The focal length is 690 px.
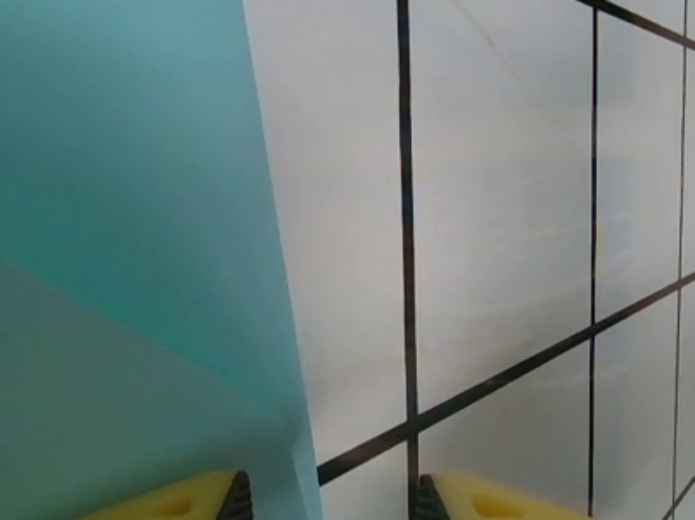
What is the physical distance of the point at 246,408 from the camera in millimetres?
103

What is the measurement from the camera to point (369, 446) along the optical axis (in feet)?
0.430

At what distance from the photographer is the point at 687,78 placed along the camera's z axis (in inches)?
11.38

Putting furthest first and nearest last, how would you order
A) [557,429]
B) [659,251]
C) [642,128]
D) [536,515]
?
[659,251] → [642,128] → [557,429] → [536,515]

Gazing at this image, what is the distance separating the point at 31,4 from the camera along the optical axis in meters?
0.075

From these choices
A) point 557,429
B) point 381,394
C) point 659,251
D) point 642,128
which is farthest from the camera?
point 659,251

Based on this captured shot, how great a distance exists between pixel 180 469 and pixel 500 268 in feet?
0.330

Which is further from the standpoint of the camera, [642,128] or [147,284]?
[642,128]

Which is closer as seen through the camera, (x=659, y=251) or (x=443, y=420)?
(x=443, y=420)

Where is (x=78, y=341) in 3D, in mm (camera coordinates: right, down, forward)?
(-32, 10, 80)

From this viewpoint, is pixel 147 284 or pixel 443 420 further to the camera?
pixel 443 420

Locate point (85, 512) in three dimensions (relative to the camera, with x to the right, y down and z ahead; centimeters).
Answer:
(-3.2, 3.1, 8.2)

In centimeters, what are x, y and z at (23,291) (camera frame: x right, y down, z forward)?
(-3.6, 0.3, 7.5)

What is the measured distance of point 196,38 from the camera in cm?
9.3

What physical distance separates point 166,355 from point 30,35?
0.140 feet

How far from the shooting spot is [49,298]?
78 mm

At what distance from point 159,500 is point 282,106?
0.200ft

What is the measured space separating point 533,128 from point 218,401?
11.7 cm

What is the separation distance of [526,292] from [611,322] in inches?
2.71

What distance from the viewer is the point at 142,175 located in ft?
0.286

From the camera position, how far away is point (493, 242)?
0.165 meters

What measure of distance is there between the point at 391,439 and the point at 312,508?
2.5 cm

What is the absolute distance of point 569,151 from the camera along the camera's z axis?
0.198 metres
